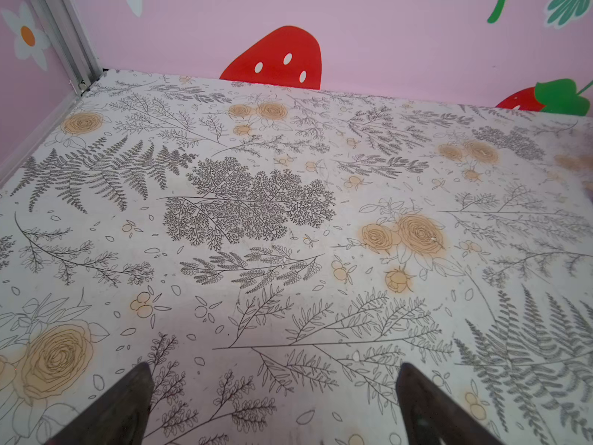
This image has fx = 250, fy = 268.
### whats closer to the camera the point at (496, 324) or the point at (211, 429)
The point at (211, 429)

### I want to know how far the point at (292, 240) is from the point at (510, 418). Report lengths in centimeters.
~17.1 cm

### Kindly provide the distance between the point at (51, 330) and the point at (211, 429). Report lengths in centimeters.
~11.9 cm

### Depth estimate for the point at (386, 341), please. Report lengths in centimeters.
~17.1 cm

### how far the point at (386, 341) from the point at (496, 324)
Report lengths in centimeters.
~8.6 cm

